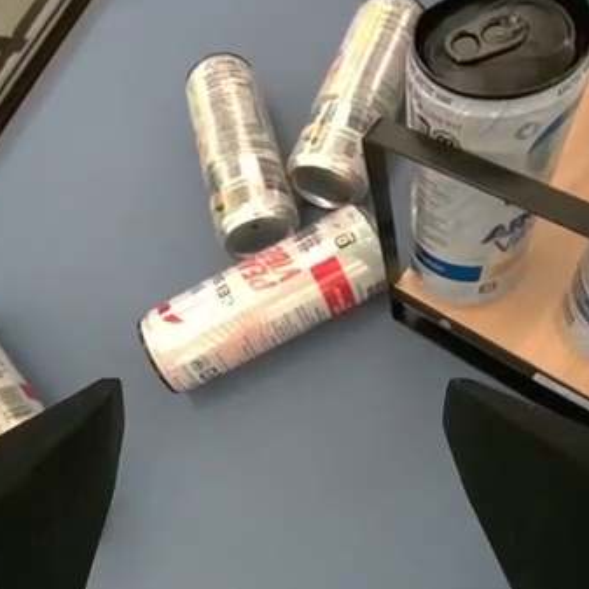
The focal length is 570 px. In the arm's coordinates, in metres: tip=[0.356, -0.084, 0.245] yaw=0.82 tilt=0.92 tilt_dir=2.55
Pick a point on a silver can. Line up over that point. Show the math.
Silver can: at (315, 275)
Spot straight below the gripper: (342, 565)
Error right in the image ≈ 0.002 m
Error up in the image ≈ 0.146 m
Image right, in the arm's axes = (cos(yaw), sin(yaw)) = (cos(0.82), sin(0.82)) = (0.682, 0.731)
Image up, in the arm's axes = (-sin(yaw), cos(yaw)) = (-0.731, 0.682)
Move = error right × image right + error up × image up = 0.002 × (0.682, 0.731) + 0.146 × (-0.731, 0.682) = (-0.105, 0.101) m
Target = tip + move = (0.356, -0.084) + (-0.105, 0.101) = (0.251, 0.017) m
Length of the move = √((-0.105)² + 0.101²) = 0.146 m
Lined up already (within 0.02 m)? 0.146 ≥ 0.02, so no
